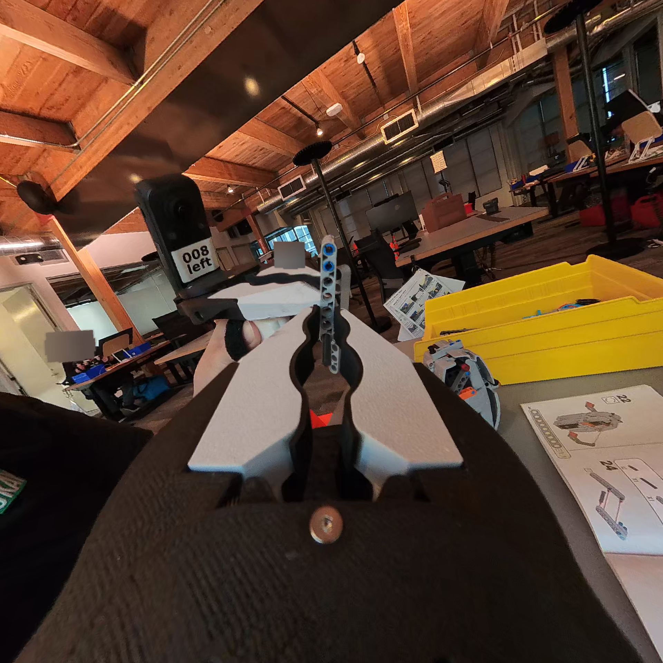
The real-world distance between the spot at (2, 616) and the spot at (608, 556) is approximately 18 inches.
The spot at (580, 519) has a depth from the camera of 9 inches.
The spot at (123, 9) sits 92 inches from the camera.
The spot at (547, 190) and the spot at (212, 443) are 255 inches apart.
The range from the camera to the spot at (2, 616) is 8 inches.
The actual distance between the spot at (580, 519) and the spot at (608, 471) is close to 2 inches.
